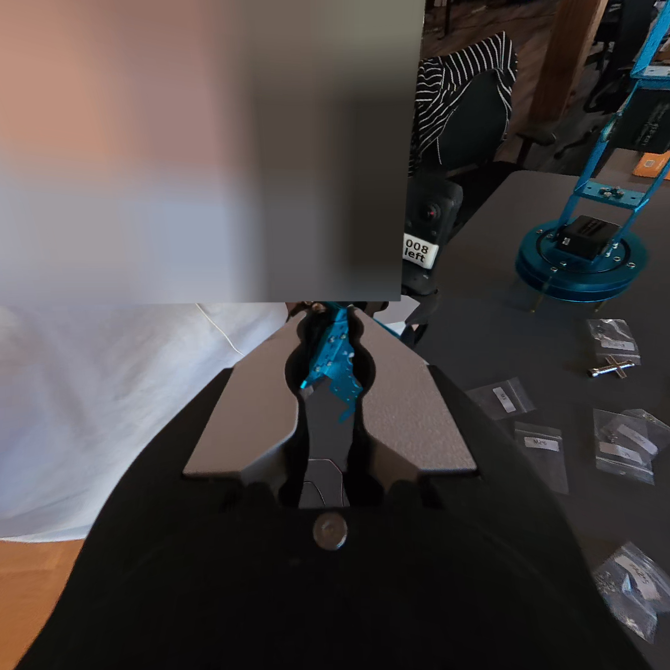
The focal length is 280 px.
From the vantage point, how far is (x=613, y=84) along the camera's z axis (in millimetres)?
1889

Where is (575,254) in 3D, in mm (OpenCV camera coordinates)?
(276, -92, 323)

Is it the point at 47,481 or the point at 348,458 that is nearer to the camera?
the point at 47,481

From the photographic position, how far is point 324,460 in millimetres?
325

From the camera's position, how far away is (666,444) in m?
0.267

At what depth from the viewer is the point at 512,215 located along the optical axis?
504mm

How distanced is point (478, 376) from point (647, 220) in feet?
1.267

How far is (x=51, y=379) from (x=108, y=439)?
0.212ft

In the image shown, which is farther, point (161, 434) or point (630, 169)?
point (630, 169)

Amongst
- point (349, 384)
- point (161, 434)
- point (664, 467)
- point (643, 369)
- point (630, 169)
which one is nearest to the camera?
point (161, 434)

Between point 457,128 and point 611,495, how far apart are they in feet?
6.083

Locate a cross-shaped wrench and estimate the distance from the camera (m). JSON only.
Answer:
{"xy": [612, 368], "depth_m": 0.311}

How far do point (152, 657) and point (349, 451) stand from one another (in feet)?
1.000

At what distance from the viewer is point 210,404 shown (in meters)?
0.081

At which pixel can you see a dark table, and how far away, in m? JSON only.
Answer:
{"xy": [489, 308], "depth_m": 0.399}

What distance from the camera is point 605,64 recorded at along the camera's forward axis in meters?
3.048

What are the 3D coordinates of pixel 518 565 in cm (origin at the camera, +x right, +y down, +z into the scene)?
(3.0, 3.8, 4.6)

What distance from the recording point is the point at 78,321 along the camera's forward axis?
0.659 feet

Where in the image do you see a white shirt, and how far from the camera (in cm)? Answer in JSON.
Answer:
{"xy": [109, 399], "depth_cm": 22.4}

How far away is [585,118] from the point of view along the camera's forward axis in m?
2.580
